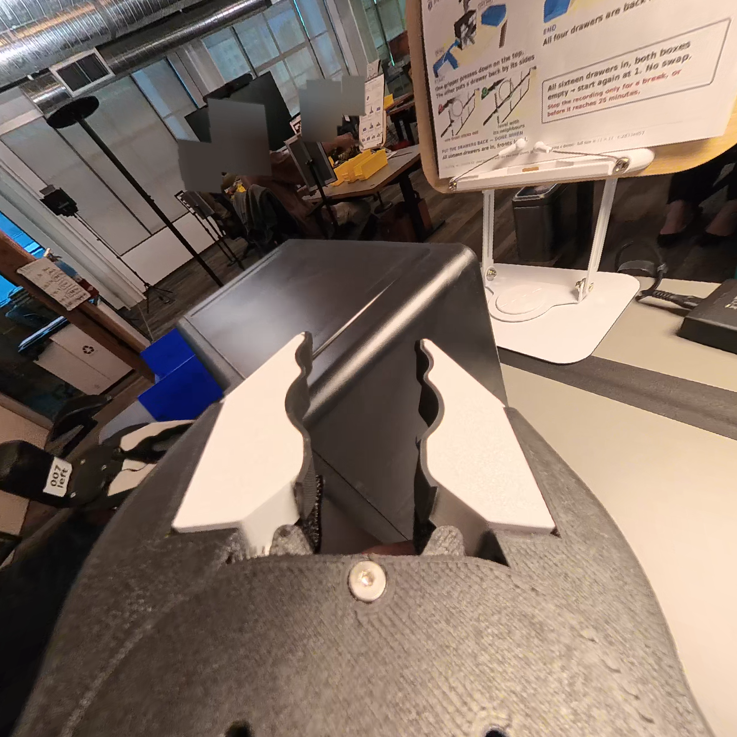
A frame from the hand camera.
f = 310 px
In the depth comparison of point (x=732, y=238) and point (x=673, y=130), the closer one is point (x=673, y=130).
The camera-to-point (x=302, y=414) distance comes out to 110 millimeters.
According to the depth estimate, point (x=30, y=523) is 2266 millimeters from the camera.
